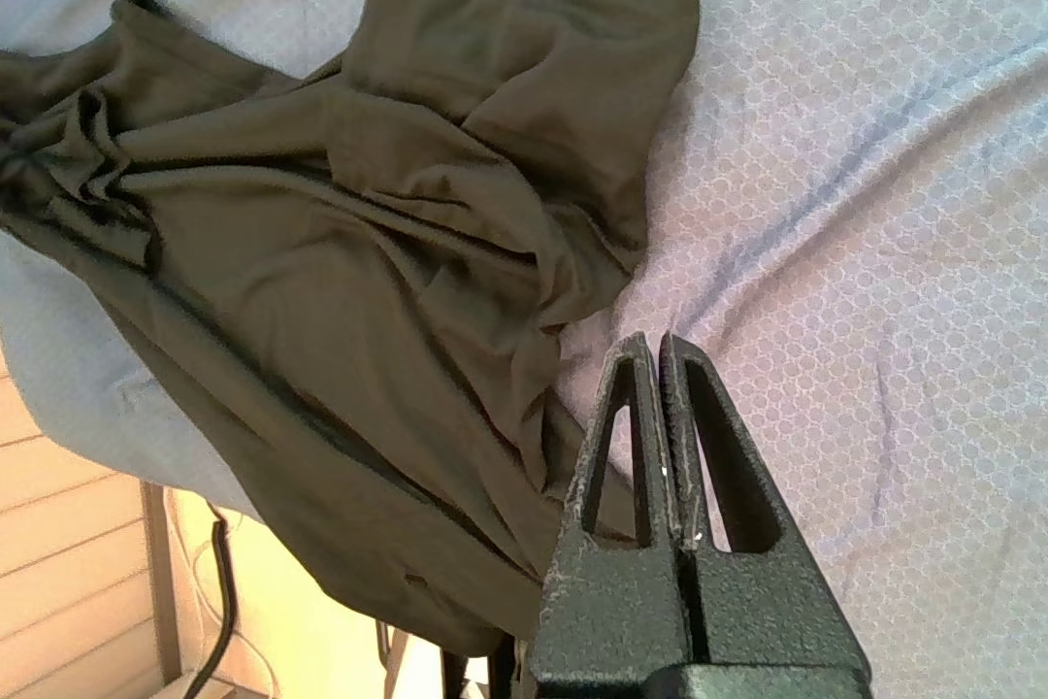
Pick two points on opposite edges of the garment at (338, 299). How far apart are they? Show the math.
Physical span ≈ 32.6 cm
Endpoints: (338, 57), (338, 598)
Span in the image = 598 - 57 = 541 px
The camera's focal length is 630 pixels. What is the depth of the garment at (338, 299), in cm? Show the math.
Distance = focal length × physical span / span in the image = 630 × 32.6 / 541 = 38.0 cm
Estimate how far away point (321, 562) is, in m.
0.401
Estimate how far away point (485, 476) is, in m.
0.345
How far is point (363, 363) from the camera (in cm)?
35.0
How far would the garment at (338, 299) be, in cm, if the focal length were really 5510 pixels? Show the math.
Distance = focal length × physical span / span in the image = 5510 × 32.6 / 541 = 332.0 cm
